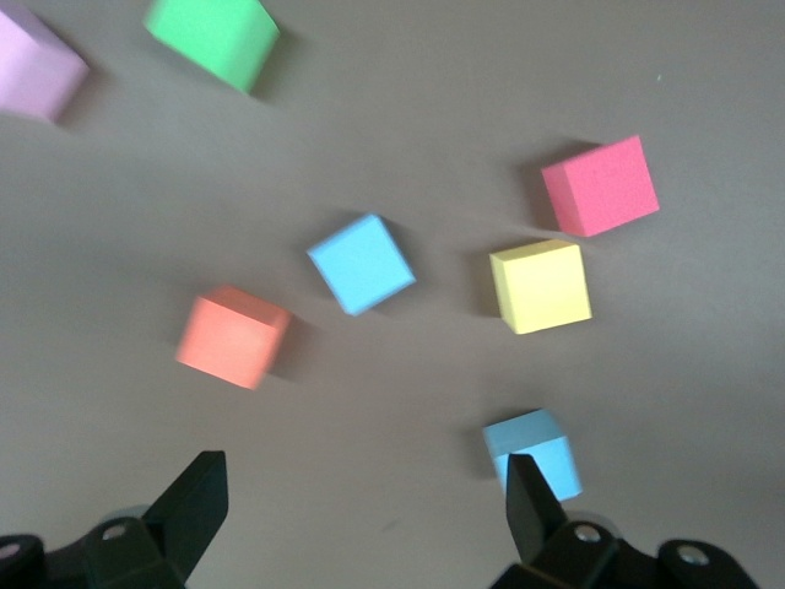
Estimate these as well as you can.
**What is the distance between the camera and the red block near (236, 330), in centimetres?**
39.3

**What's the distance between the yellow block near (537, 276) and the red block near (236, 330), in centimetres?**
25.0

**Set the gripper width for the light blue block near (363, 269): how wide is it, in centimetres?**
6.3

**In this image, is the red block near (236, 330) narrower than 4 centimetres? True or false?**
False

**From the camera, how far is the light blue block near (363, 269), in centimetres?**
38.1

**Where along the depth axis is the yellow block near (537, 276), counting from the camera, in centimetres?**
38.1

